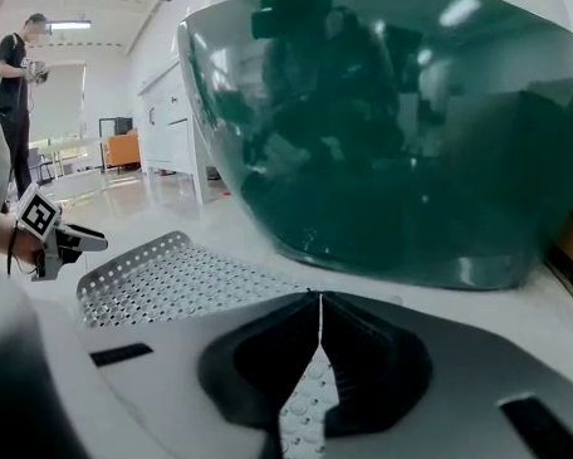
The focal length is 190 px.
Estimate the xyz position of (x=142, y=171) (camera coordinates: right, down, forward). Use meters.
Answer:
(-2.029, -0.717, 2.321)

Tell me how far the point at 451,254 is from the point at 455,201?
0.376ft

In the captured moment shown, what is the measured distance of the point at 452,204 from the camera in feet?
0.791

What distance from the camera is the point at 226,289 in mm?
412

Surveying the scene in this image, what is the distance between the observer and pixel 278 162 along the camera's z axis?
1.226 feet

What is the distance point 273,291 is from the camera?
1.320ft

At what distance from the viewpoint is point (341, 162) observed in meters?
0.302

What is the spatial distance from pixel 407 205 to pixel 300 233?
0.779 ft

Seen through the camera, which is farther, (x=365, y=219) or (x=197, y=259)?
(x=197, y=259)

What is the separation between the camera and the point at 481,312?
0.837 ft

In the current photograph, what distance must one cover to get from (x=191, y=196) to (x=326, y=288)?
3.390 ft

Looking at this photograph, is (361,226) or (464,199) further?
(361,226)

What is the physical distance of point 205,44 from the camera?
0.306m

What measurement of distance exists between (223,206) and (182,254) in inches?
17.29

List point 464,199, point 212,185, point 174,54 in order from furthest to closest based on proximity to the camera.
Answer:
point 212,185, point 174,54, point 464,199

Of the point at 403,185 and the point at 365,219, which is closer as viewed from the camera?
the point at 403,185

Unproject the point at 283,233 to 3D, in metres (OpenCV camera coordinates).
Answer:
(-0.008, 0.010, 0.473)

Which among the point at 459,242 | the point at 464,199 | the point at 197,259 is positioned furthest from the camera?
the point at 197,259

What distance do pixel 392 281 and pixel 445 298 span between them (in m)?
0.122

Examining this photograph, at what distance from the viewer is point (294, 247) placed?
1.562 feet

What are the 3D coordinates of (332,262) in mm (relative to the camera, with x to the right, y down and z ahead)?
(105, 78, 436)

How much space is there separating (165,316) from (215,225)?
430 mm

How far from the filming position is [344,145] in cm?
28.3
